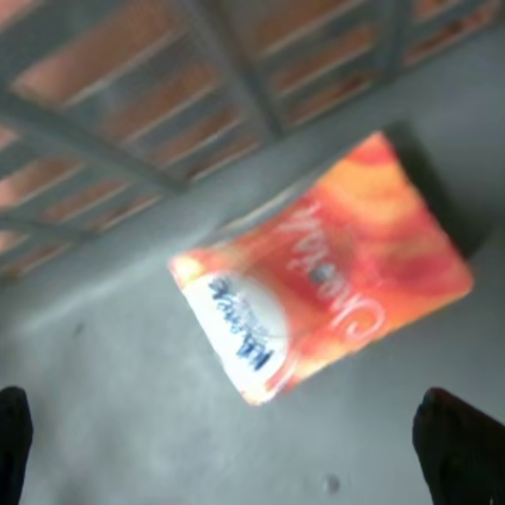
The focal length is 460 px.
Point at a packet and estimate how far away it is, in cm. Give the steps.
Position in the image: (303, 288)
Edges: (211, 343), (427, 209)
Apparent size = sqrt((427 - 211)**2 + (343 - 209)**2) = 254 px
Real size ~ 7.2 cm
Depth = focal length * real size / apparent size = 460 * 7.2 / 254 = 13.0 cm
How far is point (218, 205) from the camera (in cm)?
16.2
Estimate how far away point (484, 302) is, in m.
0.146
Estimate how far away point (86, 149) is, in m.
0.106
